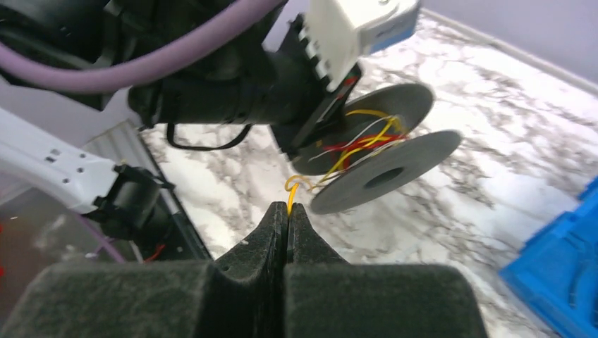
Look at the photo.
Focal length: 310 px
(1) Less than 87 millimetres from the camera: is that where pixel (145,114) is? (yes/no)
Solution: no
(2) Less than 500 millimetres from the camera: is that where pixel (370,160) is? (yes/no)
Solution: yes
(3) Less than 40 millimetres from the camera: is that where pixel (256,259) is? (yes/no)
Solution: no
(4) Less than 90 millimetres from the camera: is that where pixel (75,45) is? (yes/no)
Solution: no
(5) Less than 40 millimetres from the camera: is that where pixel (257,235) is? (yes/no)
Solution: no
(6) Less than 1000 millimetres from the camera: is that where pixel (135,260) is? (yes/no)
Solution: yes
